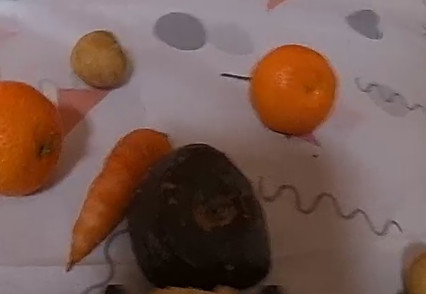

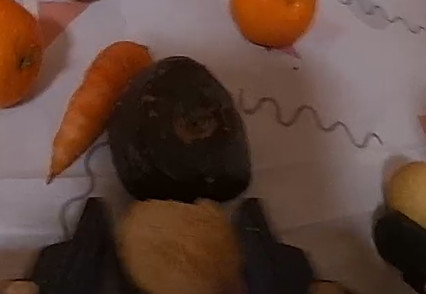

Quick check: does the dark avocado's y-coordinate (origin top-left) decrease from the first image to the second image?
yes
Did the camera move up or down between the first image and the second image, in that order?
down
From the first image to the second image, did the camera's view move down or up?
down
